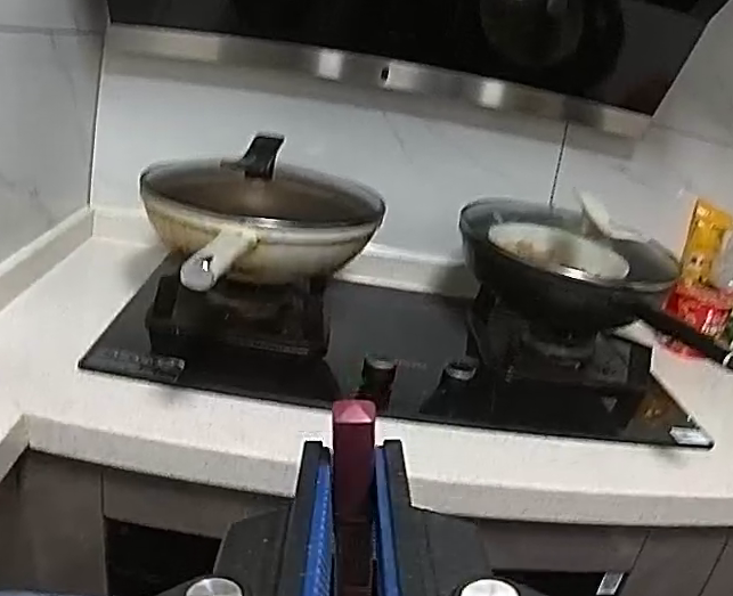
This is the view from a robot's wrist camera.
Q1. Say the depth of pixel [100, 317].
A1. 0.858 meters

Q2. Depth reading at pixel [162, 348]?
A2. 0.797 meters

Q3. Which is closer to where the photo was taken from, pixel [689, 368] or pixel [40, 524]?
A3. pixel [40, 524]

Q4. At what distance from the camera does pixel [258, 176] appear?
A4. 0.850 meters

